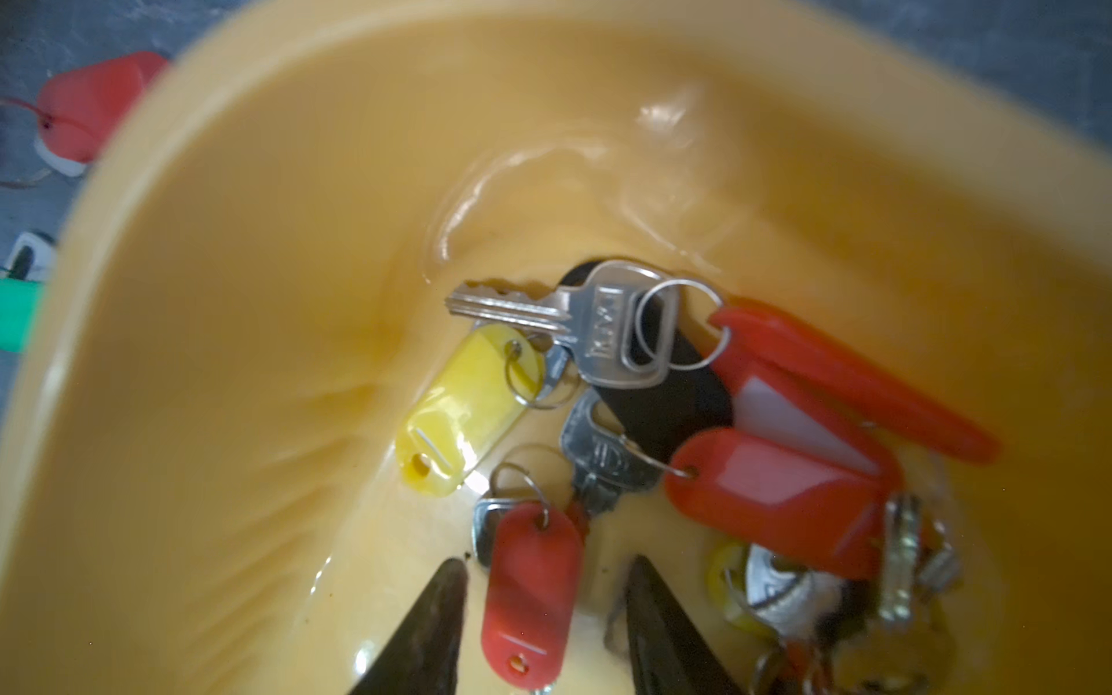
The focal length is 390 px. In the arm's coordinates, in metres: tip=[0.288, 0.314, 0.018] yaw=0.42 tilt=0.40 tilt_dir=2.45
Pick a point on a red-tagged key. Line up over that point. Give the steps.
Red-tagged key: pixel (533, 601)
Where the gripper would land: (547, 568)
Offset right in the picture ≈ -0.002 m
Offset up in the picture ≈ -0.005 m
Picture right, in the arm's axes = (cos(yaw), sin(yaw)) = (cos(0.42), sin(0.42)) = (0.913, 0.408)
Picture up, in the arm's axes = (-sin(yaw), cos(yaw)) = (-0.408, 0.913)
Move = offset right × picture right + offset up × picture up = -0.002 × (0.913, 0.408) + (-0.005) × (-0.408, 0.913) = (0.000, -0.005) m
Goal = tip + move = (0.288, 0.314) + (0.000, -0.005) = (0.288, 0.309) m
Length of the move = √(0.000² + (-0.005)²) = 0.005 m
Lined up already (within 0.02 m)? 0.005 < 0.02, so yes
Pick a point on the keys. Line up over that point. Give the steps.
Keys: pixel (601, 337)
Where the gripper would land: (547, 568)
Offset right in the picture ≈ 0.012 m
Offset up in the picture ≈ 0.054 m
Picture right, in the arm's axes = (cos(yaw), sin(yaw)) = (cos(0.42), sin(0.42)) = (0.913, 0.408)
Picture up, in the arm's axes = (-sin(yaw), cos(yaw)) = (-0.408, 0.913)
Move = offset right × picture right + offset up × picture up = 0.012 × (0.913, 0.408) + 0.054 × (-0.408, 0.913) = (-0.011, 0.054) m
Goal = tip + move = (0.288, 0.314) + (-0.011, 0.054) = (0.277, 0.368) m
Length of the move = √((-0.011)² + 0.054²) = 0.055 m
Lined up already (within 0.02 m)? 0.055 ≥ 0.02, so no
